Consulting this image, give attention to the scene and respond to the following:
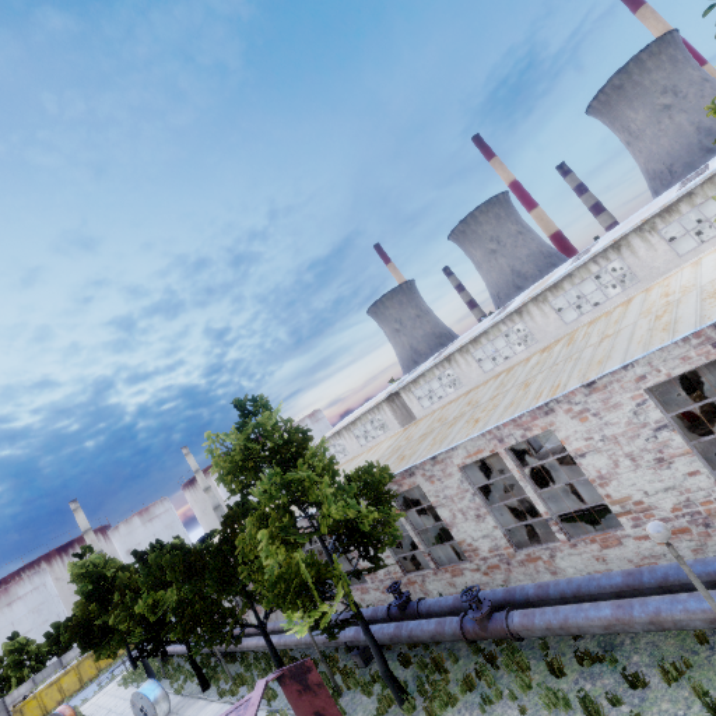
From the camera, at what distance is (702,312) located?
412 inches

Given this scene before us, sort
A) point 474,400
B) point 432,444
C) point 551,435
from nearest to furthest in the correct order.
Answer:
point 432,444 → point 474,400 → point 551,435

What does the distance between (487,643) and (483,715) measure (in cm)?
258

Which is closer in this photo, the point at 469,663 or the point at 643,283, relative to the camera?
the point at 469,663

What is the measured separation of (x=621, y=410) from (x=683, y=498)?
2.44 metres

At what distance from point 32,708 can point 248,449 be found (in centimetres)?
5500

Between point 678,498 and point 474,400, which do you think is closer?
point 678,498

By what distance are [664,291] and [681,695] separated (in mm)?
10084

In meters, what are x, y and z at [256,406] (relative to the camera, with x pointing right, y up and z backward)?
(-3.27, -1.53, -14.27)

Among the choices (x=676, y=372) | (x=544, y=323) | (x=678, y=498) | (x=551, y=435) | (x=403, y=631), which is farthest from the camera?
(x=544, y=323)

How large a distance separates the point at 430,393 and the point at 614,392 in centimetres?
3213

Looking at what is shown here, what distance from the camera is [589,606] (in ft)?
34.0

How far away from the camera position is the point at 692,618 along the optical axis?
878cm

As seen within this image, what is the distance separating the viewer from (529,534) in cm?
1831

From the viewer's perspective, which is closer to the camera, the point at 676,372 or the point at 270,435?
the point at 676,372

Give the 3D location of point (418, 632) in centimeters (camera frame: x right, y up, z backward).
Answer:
(180, -829, -1414)

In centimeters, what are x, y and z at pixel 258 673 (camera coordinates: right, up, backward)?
(-464, -1438, -2114)

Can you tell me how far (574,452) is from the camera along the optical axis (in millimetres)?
12709

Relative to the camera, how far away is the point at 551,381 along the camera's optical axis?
45.2 ft

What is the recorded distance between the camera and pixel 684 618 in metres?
8.87

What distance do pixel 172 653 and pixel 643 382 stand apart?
36941 mm

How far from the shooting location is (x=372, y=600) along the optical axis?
2103 centimetres

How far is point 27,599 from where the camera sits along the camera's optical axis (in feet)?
254
